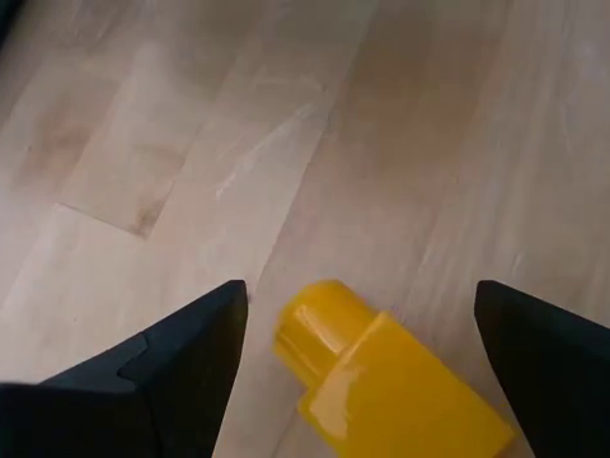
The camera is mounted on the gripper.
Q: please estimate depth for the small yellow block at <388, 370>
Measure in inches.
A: About 3.6 inches.
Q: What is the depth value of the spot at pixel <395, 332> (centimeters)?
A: Somewhere near 9.3 centimeters.
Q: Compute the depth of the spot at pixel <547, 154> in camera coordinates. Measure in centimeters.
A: It's roughly 12.7 centimeters from the lens.
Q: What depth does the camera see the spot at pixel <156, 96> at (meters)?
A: The camera is 0.170 meters from the spot at pixel <156, 96>.
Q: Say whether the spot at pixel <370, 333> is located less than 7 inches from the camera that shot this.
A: yes
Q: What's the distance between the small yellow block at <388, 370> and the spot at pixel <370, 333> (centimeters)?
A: roughly 0.9 centimeters
